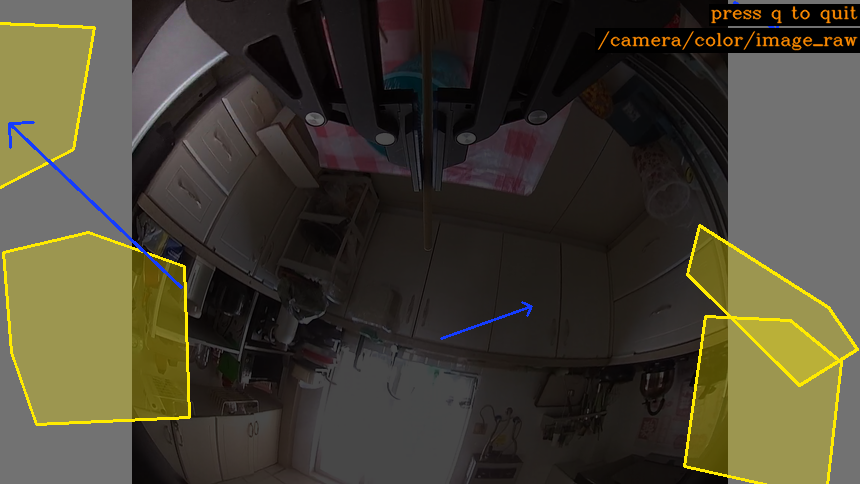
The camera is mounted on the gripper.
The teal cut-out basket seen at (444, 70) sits 8.0 inches from the camera.
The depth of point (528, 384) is 51.3 inches.
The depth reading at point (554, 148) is 31.3 inches.
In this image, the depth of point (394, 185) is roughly 48.8 inches.
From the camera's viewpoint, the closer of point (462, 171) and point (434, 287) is point (462, 171).
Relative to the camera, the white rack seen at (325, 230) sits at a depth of 43.7 inches.
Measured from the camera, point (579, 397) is 43.7 inches away.
